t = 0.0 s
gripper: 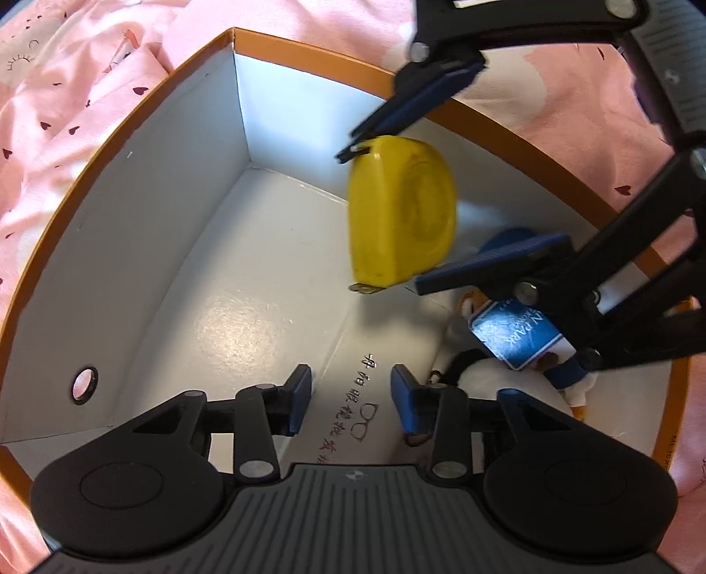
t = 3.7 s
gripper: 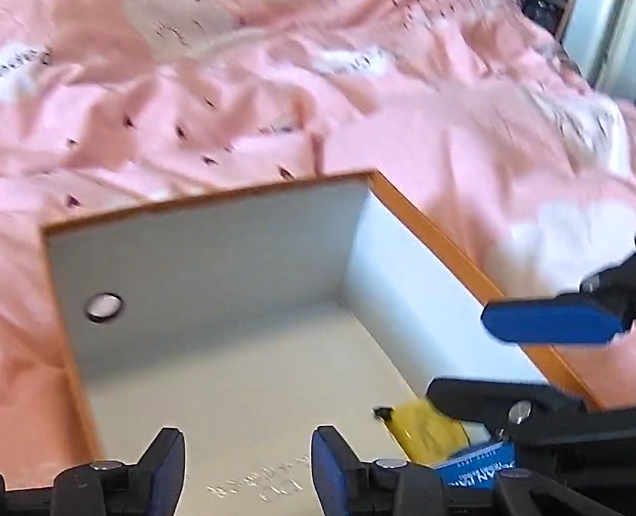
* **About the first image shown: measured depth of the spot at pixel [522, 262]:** 102 mm
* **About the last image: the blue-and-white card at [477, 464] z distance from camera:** 265 mm
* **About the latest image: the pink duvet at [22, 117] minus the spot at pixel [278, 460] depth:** 220 mm
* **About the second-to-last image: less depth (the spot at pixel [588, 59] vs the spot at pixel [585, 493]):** The spot at pixel [585, 493]
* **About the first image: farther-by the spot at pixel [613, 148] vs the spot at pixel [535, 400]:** 92 mm
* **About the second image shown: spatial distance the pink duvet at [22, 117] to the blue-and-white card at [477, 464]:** 547 mm
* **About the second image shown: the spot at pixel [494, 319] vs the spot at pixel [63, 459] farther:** The spot at pixel [63, 459]
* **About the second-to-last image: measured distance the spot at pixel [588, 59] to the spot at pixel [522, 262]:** 258 mm
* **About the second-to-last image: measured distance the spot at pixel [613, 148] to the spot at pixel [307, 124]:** 230 mm
